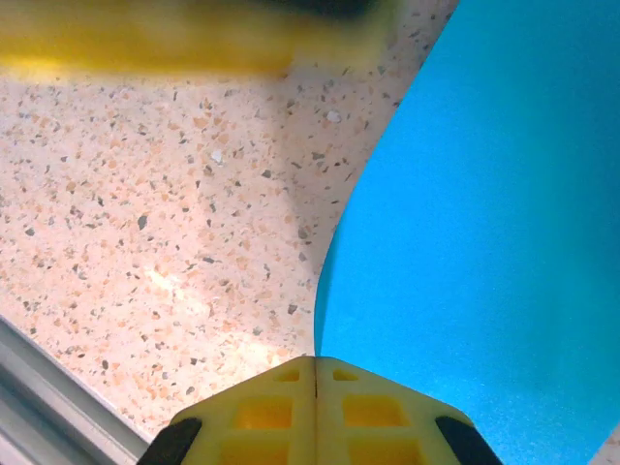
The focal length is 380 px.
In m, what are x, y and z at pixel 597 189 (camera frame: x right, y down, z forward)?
(0.079, -0.013, 0.103)

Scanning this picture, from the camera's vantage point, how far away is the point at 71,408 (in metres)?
0.140

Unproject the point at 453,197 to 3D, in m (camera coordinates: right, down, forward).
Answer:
(0.041, -0.011, 0.110)

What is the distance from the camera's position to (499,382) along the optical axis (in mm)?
110

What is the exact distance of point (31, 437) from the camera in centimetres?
14.3

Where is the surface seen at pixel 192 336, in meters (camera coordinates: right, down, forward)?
(-0.041, 0.035, 0.131)

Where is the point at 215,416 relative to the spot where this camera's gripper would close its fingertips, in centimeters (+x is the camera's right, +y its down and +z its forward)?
(-1.8, -0.3, -2.8)

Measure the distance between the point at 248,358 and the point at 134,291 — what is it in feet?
0.158

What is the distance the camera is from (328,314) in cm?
11.9

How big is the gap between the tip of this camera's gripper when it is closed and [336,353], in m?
0.027

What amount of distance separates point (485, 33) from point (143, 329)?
145 mm

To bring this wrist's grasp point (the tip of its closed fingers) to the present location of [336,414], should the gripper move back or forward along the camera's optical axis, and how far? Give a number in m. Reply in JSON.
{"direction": "back", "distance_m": 0.027}

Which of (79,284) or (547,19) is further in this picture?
(79,284)

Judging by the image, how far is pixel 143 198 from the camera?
135mm

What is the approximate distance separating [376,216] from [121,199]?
9.1 centimetres

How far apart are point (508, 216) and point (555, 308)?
29 mm

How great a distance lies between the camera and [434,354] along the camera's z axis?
0.371 ft

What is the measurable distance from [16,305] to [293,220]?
0.374 feet

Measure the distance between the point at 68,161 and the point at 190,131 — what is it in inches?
1.99

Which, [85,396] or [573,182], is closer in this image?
[573,182]

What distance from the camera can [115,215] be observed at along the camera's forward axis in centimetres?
13.7

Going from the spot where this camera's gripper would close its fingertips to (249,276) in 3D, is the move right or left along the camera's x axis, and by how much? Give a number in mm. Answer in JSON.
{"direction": "left", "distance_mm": 22}

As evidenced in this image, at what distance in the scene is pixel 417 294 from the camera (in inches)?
4.45

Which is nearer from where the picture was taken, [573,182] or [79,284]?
[573,182]

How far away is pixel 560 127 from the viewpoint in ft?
0.342
